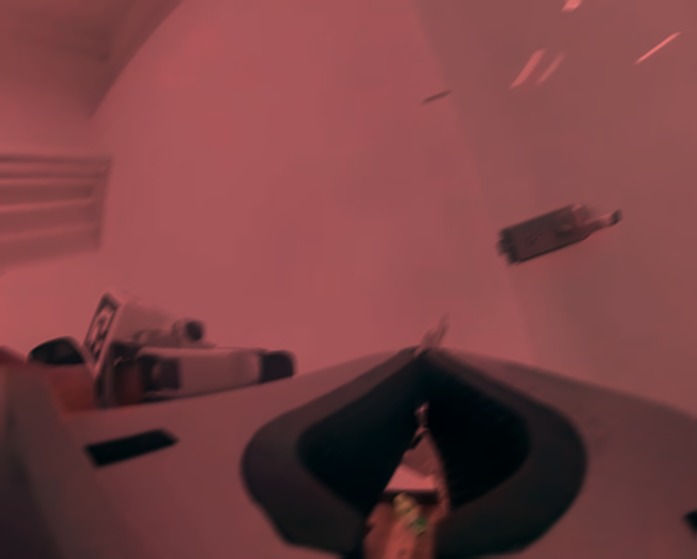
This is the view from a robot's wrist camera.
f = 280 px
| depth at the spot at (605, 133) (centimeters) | 32.8 |
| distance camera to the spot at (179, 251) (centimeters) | 103.6 |
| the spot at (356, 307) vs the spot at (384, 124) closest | spot at (384, 124) |
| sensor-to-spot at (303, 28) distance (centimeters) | 60.0 |
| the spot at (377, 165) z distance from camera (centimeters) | 57.5 |
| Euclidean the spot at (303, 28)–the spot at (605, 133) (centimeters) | 82.4 |
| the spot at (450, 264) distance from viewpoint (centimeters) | 55.3 |
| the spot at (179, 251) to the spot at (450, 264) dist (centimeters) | 98.3 |
